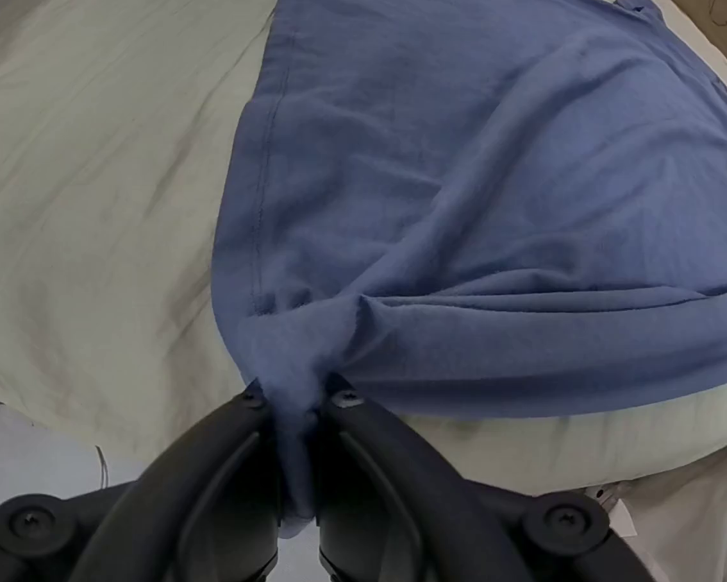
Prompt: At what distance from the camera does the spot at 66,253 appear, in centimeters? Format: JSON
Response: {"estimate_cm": 13.2}

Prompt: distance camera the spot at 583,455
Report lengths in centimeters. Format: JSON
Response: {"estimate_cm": 16.5}

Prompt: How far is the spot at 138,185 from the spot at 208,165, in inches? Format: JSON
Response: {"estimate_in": 1.5}

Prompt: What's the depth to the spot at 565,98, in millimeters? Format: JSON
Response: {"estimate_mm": 213}

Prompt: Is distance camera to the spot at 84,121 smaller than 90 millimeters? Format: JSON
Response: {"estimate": false}

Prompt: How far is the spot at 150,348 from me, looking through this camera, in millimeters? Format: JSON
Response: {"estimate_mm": 128}

